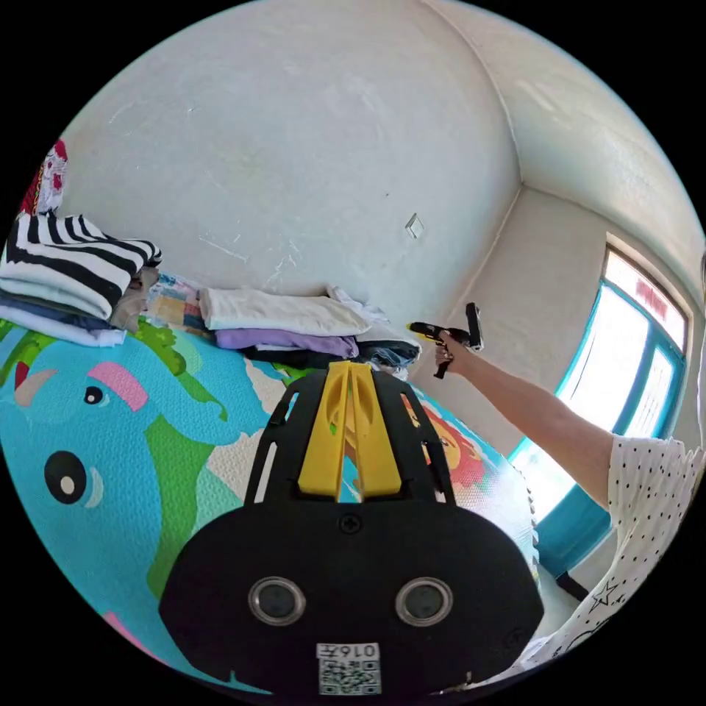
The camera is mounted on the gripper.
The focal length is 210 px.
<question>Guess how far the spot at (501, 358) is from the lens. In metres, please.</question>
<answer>1.42 metres</answer>
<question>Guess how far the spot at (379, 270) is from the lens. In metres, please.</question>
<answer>0.94 metres</answer>
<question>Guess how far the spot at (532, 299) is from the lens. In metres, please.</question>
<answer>1.33 metres</answer>
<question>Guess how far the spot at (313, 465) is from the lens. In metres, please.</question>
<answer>0.07 metres</answer>
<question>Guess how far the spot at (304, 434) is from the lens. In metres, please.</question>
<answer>0.08 metres</answer>
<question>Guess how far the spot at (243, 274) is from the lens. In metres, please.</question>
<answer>0.59 metres</answer>
